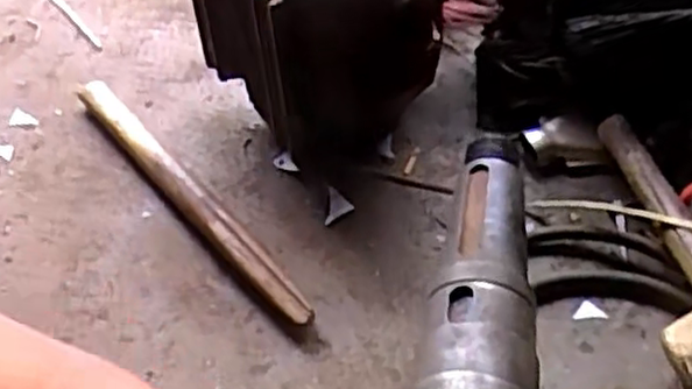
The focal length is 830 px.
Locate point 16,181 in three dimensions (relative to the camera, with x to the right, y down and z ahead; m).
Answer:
(-0.343, -0.014, 0.851)

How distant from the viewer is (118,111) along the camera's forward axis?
0.871 m

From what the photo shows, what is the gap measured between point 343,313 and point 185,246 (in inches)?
6.40

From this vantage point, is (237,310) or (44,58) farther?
(44,58)

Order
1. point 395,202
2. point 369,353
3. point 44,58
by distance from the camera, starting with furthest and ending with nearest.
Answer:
1. point 44,58
2. point 395,202
3. point 369,353

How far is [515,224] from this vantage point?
1.855ft

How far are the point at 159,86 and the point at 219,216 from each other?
27.6cm

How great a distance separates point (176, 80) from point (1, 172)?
0.710 feet

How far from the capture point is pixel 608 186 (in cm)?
77.3

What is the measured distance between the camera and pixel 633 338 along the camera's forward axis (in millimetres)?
668

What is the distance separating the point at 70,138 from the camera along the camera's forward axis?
34.59 inches

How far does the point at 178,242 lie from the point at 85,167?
15.9 centimetres

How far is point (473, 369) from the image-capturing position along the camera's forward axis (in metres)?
0.471

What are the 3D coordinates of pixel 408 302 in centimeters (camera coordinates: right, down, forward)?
(5.1, 8.8, 70.3)

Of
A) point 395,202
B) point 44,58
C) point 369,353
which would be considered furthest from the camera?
point 44,58

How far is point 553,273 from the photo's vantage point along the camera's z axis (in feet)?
2.326

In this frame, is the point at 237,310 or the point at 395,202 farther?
the point at 395,202

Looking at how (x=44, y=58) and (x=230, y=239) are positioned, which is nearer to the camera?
(x=230, y=239)

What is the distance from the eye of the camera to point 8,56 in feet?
3.322

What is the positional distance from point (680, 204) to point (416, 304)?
9.53 inches

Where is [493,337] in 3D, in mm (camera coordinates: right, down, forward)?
(84, 80, 487)

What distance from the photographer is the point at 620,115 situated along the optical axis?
0.794m

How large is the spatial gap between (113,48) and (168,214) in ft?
1.106
